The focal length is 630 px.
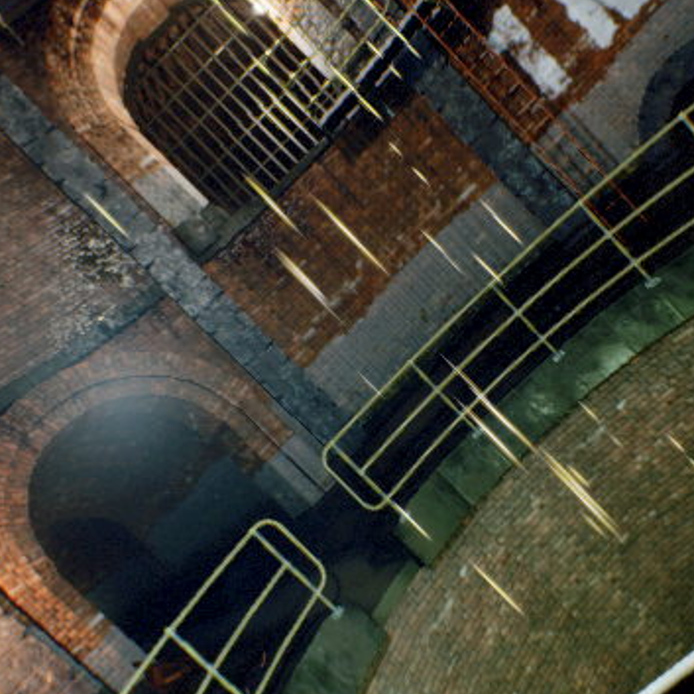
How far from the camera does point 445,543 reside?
312 inches

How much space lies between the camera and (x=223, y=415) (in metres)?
10.9

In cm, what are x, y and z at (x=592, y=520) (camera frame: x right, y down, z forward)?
(341, 240, 825)

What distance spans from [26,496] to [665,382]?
882 centimetres

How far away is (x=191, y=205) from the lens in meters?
11.5

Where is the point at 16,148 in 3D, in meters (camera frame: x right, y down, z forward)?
(-5.34, -3.24, 11.21)

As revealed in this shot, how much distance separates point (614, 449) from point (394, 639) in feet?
12.5

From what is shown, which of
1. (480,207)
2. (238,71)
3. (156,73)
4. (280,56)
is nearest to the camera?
(480,207)

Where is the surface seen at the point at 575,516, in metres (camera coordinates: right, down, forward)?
(3.15, 2.33, 8.24)

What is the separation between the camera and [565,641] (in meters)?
8.00

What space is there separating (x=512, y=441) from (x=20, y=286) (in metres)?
7.94

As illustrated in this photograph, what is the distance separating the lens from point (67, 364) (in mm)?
10224

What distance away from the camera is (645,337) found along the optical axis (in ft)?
24.3

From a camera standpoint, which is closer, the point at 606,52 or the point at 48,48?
the point at 606,52

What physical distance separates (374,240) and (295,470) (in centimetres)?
430

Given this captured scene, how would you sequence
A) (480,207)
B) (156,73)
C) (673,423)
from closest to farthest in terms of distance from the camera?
1. (673,423)
2. (480,207)
3. (156,73)

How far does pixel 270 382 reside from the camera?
11.0m

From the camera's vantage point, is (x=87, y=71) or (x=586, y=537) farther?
(x=87, y=71)

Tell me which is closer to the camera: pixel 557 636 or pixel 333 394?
pixel 557 636

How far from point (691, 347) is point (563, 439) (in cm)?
203

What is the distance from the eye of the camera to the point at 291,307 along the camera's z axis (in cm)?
1145

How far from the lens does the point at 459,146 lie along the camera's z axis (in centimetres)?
1079

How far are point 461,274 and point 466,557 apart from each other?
525 centimetres
